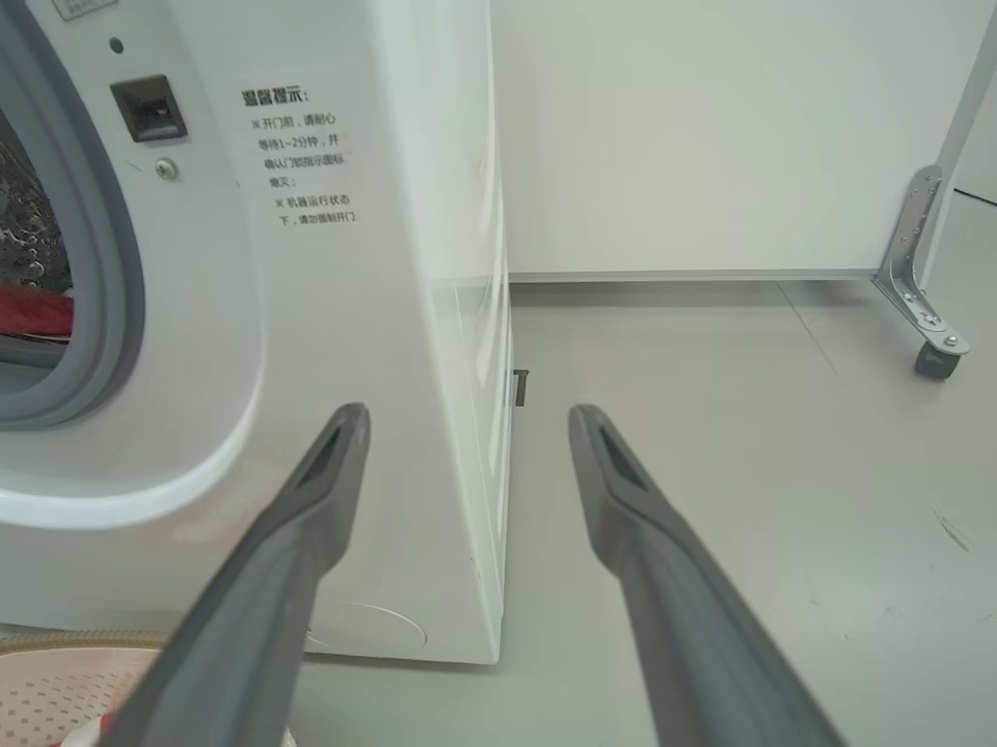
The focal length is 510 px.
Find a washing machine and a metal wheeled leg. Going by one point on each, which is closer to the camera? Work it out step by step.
Washing machine: at (206, 164), depth ≈ 18.1 cm
Metal wheeled leg: at (944, 349), depth ≈ 59.4 cm
Comparison: 18.1 < 59.4
Answer: washing machine
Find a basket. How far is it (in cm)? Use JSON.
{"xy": [21, 691], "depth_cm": 36.5}
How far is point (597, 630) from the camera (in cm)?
44.2
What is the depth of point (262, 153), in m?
0.160
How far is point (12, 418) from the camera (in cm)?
29.0
